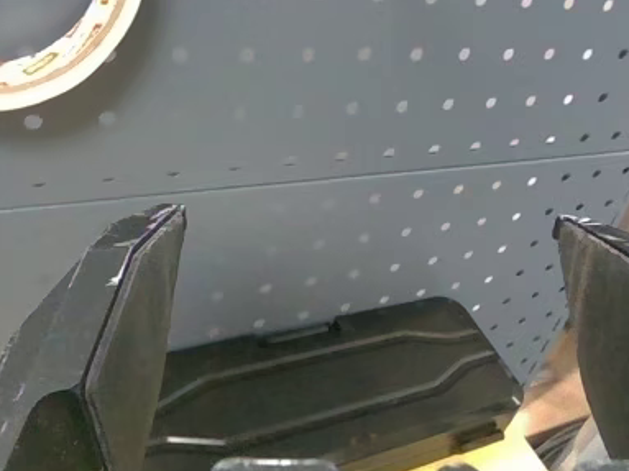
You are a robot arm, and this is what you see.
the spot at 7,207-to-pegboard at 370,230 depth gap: 7.9 centimeters
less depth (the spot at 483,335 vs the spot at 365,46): the spot at 365,46
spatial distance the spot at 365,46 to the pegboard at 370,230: 9.3 centimeters
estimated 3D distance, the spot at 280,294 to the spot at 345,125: 8.9 centimeters
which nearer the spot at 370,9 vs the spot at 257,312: the spot at 370,9
